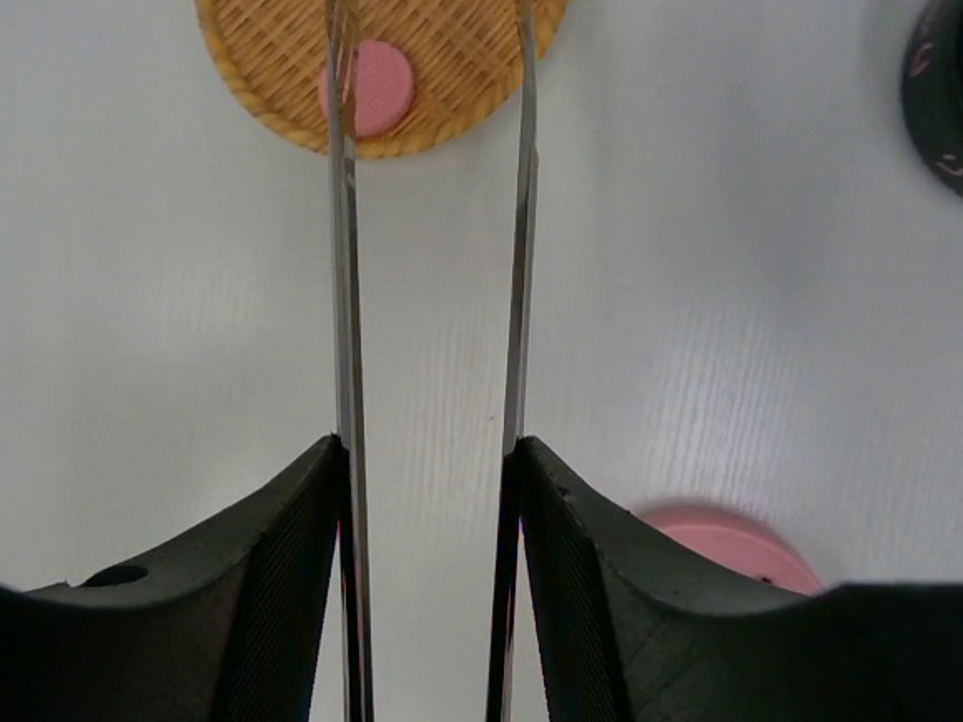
tool tip to the pink cookie located at (383, 69) along axis	20 centimeters.
the pink cookie located at (383, 69) lateral side	Left.
